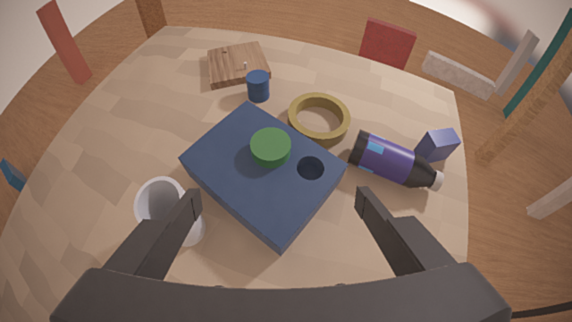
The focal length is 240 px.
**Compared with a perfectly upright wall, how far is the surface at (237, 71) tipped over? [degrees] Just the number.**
90

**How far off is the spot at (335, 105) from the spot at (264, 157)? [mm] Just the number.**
178

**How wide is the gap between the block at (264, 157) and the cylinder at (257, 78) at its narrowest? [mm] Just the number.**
44

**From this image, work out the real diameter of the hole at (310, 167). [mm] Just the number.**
33

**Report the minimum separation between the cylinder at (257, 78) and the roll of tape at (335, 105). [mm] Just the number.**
50

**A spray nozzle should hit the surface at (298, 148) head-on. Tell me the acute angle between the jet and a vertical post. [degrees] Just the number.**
0

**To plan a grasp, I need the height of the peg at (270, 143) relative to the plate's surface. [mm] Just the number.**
17

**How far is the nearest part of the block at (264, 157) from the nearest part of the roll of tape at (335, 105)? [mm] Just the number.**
19

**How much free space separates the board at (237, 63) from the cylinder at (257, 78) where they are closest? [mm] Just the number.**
22

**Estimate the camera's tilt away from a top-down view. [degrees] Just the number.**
32

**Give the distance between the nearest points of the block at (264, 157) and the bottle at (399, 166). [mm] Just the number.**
23

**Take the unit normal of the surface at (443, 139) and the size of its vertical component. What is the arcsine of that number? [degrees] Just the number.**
90

